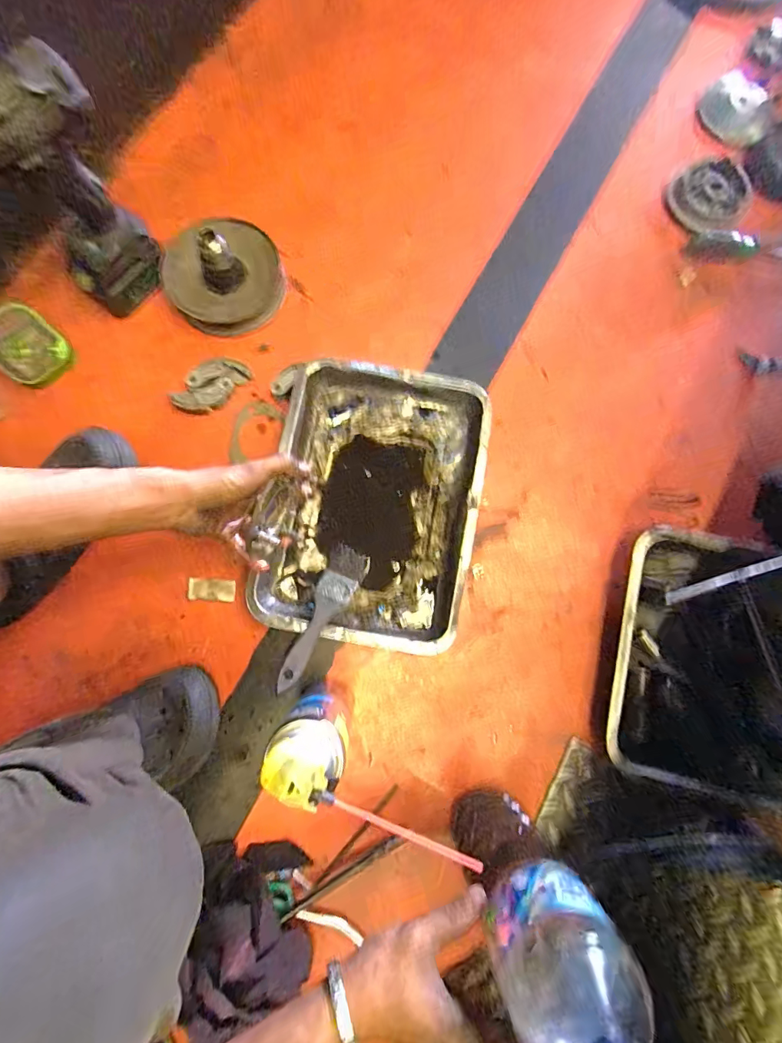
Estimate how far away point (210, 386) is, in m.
0.587
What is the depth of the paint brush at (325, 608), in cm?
51.5
